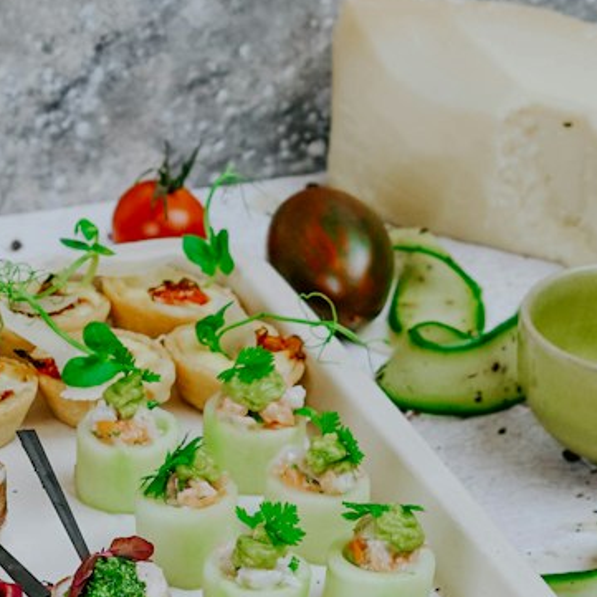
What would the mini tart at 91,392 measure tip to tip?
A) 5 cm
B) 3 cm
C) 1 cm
A
